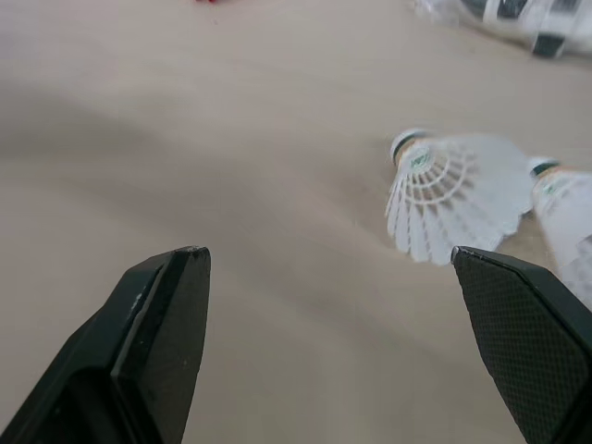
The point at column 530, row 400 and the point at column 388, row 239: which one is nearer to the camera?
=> point at column 530, row 400
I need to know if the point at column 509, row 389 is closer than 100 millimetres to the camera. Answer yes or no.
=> yes
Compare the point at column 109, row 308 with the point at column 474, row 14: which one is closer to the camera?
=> point at column 109, row 308
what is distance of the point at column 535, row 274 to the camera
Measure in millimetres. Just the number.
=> 74
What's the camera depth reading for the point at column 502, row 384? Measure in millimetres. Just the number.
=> 78
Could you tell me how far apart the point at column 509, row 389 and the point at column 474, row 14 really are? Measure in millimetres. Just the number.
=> 410
